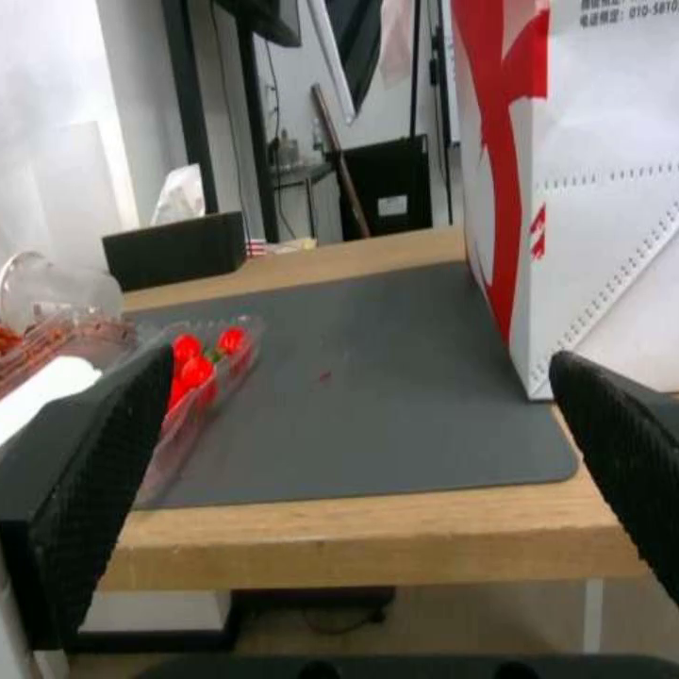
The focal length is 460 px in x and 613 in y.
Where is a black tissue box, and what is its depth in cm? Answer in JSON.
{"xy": [205, 246], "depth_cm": 78.4}
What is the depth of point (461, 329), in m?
0.39
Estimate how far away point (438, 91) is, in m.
2.45
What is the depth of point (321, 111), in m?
2.64
